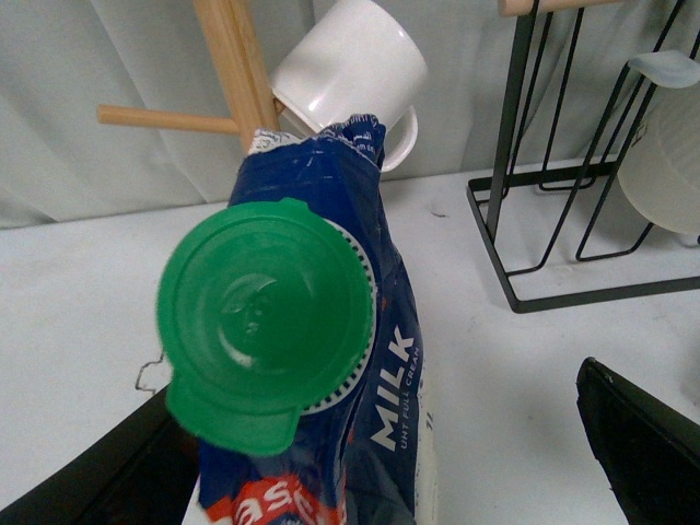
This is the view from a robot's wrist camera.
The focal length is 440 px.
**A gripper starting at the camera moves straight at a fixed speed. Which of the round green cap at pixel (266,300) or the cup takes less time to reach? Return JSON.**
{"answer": "the round green cap"}

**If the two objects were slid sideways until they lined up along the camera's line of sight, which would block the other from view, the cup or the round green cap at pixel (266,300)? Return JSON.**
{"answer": "the round green cap"}

